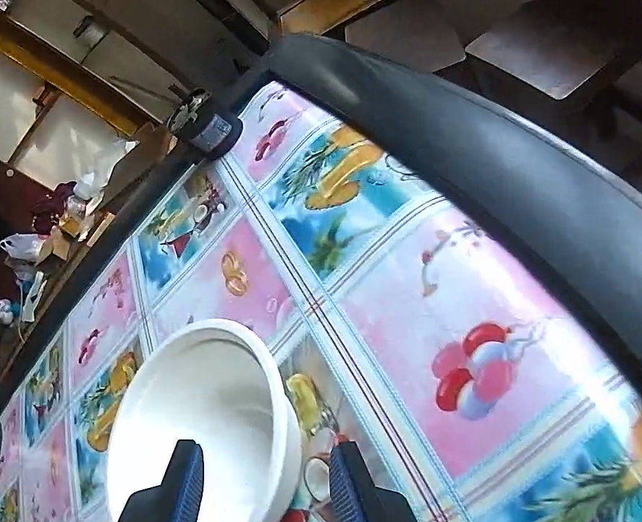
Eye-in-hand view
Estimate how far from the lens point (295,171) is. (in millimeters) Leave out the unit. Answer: 353
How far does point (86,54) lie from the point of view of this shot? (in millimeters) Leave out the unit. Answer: 1733
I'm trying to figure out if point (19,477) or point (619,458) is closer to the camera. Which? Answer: point (619,458)
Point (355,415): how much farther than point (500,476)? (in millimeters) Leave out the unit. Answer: 58
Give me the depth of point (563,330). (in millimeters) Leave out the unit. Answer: 179
